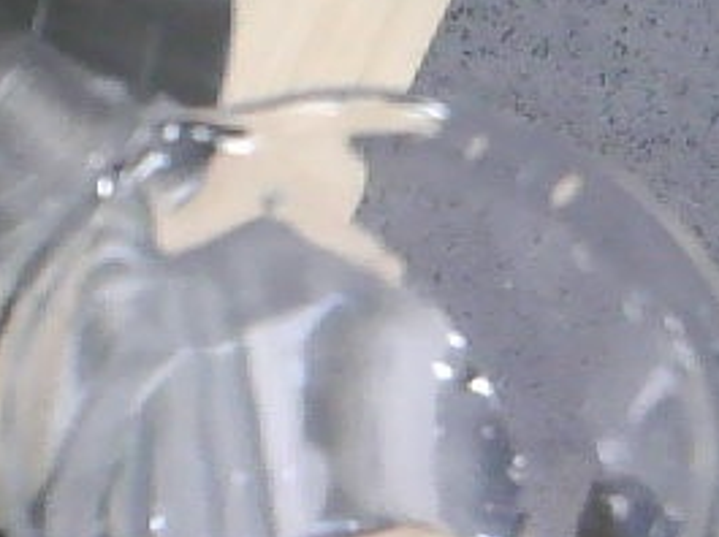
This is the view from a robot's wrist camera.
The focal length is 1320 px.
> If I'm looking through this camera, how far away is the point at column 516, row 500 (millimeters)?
98 millimeters
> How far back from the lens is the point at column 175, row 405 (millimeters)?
92 millimeters
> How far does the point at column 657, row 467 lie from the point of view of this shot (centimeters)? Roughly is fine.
11 centimeters
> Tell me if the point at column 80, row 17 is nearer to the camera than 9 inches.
Yes
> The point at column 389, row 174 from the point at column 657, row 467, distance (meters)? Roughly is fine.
0.03 meters
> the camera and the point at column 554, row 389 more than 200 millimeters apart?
No
